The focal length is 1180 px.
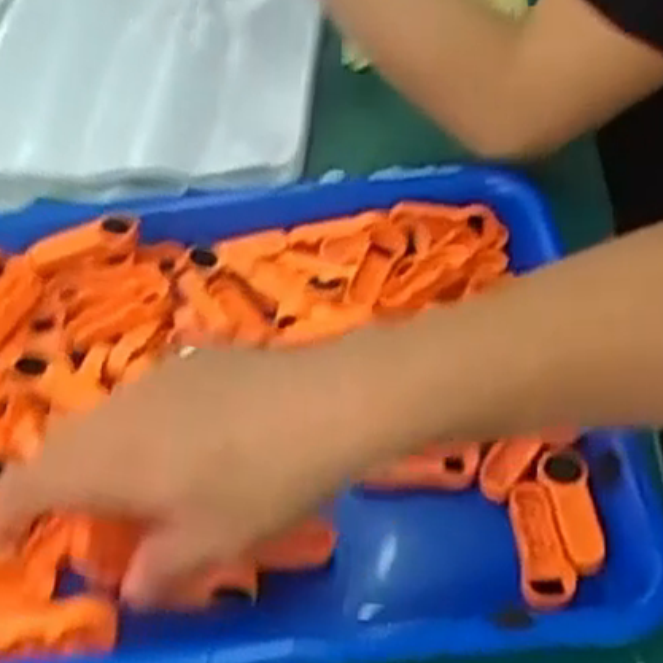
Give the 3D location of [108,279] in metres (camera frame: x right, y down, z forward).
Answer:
(-0.103, -0.024, 0.540)

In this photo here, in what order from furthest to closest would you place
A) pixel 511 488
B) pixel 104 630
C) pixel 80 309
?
pixel 80 309, pixel 511 488, pixel 104 630

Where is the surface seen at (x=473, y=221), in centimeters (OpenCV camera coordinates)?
(6.7, -5.2, 56.0)

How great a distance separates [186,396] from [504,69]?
0.299 metres

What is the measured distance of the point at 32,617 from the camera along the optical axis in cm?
42.1

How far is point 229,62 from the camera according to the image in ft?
2.371

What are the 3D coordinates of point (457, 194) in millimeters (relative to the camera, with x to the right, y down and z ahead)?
(61, -67, 575)

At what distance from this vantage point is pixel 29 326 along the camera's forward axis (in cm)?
51.2

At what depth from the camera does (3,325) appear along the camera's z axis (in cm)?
49.7

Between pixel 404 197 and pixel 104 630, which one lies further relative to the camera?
pixel 404 197

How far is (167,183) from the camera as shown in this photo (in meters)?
0.595

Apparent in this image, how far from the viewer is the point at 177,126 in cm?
78.7

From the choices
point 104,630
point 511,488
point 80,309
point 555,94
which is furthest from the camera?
point 555,94

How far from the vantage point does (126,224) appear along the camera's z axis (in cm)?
54.3

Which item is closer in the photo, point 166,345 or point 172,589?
point 172,589

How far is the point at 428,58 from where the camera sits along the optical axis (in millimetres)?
608

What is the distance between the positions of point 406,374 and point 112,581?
0.163m

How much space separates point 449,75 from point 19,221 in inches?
9.33

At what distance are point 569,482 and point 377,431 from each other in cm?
12.7

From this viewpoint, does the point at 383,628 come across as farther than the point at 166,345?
No

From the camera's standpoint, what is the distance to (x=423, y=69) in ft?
2.027

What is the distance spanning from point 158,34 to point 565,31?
314 mm

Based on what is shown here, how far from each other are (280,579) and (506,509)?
0.310ft
